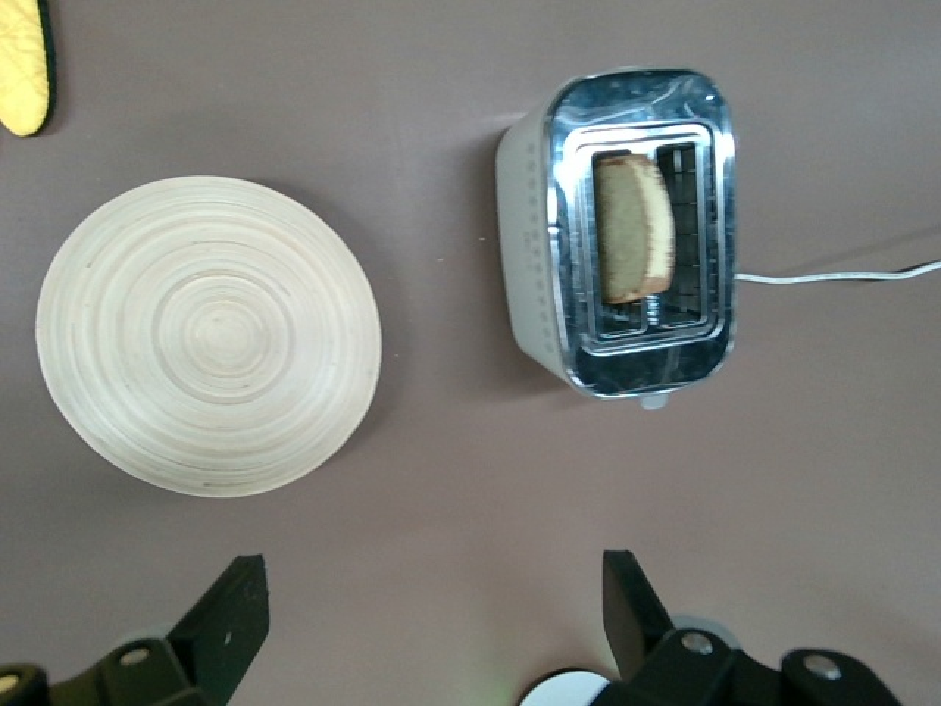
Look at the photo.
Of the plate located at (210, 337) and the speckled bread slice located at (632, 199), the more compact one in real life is the speckled bread slice.
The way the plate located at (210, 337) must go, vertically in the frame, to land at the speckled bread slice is up.
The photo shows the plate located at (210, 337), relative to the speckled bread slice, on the left.
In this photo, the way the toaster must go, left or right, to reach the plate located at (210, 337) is left.
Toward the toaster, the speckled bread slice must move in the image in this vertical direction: down.
